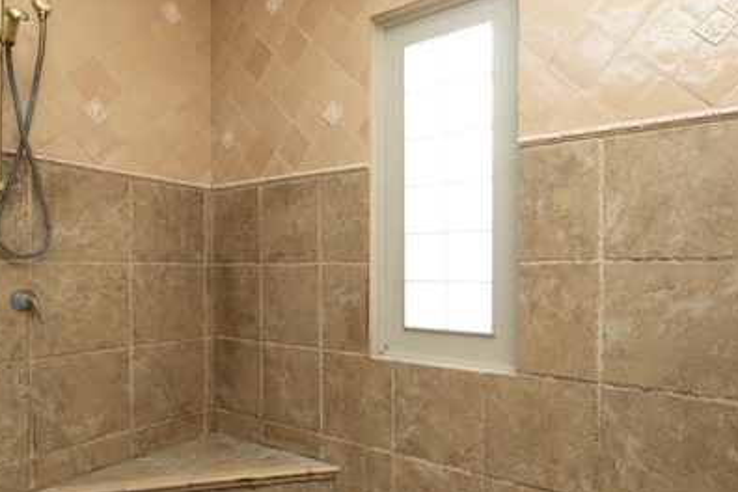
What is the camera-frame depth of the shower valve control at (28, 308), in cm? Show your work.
Edge pixels: (9, 299), (43, 316)
Physical size across the line of sight ≈ 12.2 cm
Size in the image = √((43 − 9)² + (316 − 299)²) = 38 px
Focal length ≈ 460 px
Depth = focal length × physical size ÷ size in the image = 460 × 12.2 ÷ 38 = 147.7 cm
